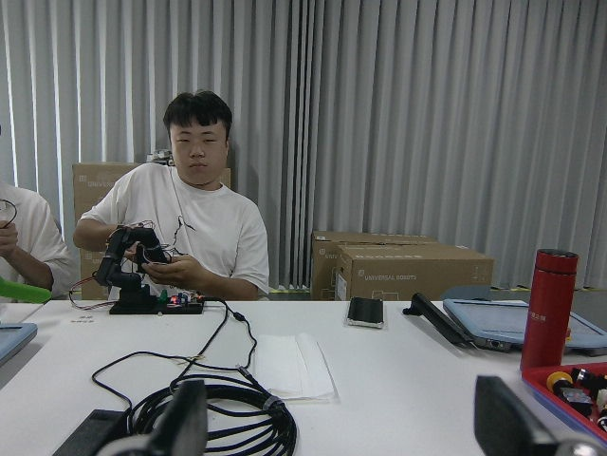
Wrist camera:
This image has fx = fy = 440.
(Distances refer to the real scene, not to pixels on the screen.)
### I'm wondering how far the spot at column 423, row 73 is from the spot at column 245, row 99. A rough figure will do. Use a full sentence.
In the real scene, the spot at column 245, row 99 and the spot at column 423, row 73 are separated by 1.3 metres, point to point.

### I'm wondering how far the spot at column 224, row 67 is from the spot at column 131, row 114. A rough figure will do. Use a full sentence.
In the real scene, the spot at column 131, row 114 and the spot at column 224, row 67 are separated by 0.7 metres, point to point.

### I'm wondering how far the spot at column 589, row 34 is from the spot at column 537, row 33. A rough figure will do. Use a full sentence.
In the real scene, the spot at column 537, row 33 and the spot at column 589, row 34 are separated by 0.4 metres, point to point.

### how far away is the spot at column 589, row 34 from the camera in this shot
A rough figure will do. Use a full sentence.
The distance between the lens and the spot at column 589, row 34 is 3.4 metres.

